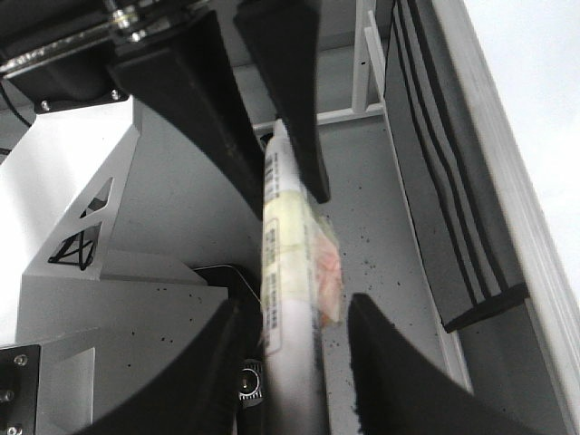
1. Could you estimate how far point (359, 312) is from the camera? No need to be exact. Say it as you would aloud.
Four inches
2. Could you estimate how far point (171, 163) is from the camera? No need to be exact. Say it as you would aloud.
Fifty inches
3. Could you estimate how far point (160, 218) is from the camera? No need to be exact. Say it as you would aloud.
Forty-eight inches
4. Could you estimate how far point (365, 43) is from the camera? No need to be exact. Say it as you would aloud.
Thirty-five inches
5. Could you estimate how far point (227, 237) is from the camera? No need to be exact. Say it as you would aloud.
Forty-six inches
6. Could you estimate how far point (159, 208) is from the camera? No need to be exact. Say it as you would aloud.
Forty-eight inches
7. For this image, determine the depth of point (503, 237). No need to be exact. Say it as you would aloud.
Fourteen inches
